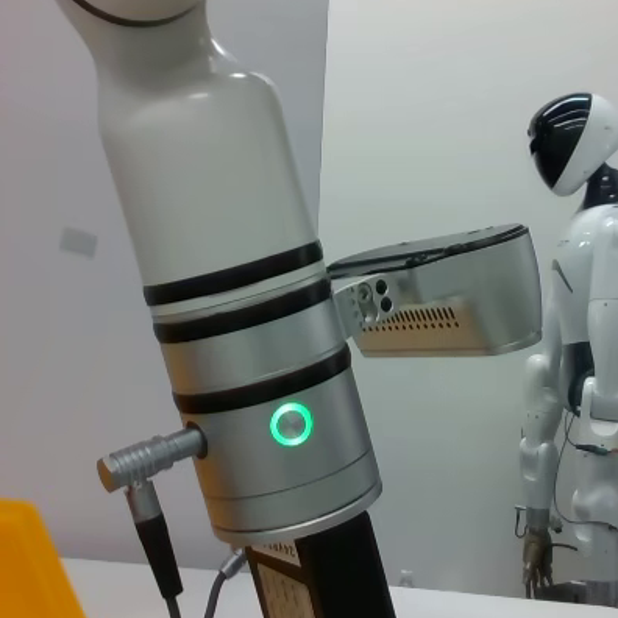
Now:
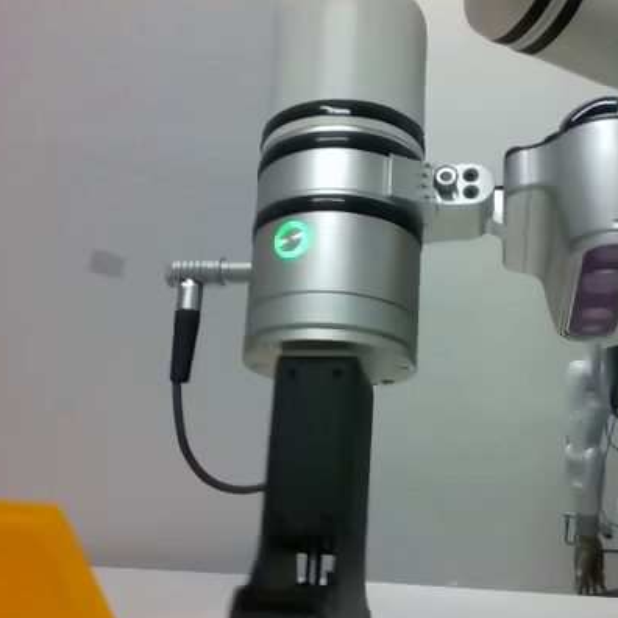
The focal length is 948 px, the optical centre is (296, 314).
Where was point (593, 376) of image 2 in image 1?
[552, 372]
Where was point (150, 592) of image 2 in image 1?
[114, 586]
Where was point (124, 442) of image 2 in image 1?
[90, 428]
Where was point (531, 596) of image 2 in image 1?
[506, 602]
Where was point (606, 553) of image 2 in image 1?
[555, 547]
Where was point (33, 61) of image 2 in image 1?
[9, 25]
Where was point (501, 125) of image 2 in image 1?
[470, 116]
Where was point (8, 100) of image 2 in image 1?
out of view
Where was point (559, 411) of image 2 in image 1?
[514, 404]
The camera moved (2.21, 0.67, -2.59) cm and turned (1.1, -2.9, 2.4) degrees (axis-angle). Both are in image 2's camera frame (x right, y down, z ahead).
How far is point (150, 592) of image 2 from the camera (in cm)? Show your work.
In image 1: (114, 586)
Lens distortion: small
Corrected for the turn = (114, 586) rotated by (-1.1, 2.9, -2.4) degrees = (174, 610)
Shift in x = 174 - 150 = 24 px
Pixels from centre = 174 - 296 = -122 px
Depth = (focal length · move right - pixels from centre · move ahead) / shift = (948 · 2.21 - (-122) · (-2.59)) / 24 = (2095.08 - 315.98) / 24 = 1779.1 / 24 = 74.1 cm
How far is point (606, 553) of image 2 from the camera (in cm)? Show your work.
In image 1: (555, 547)
Lens distortion: small
Corrected for the turn = (555, 547) rotated by (-1.1, 2.9, -2.4) degrees = (619, 558)
Shift in x = 619 - 606 = 13 px
Pixels from centre = 619 - 296 = 323 px
Depth = (focal length · move right - pixels from centre · move ahead) / shift = (948 · 2.21 - 323 · (-2.59)) / 13 = (2095.08 - (-836.57)) / 13 = 2931.65 / 13 = 225.5 cm
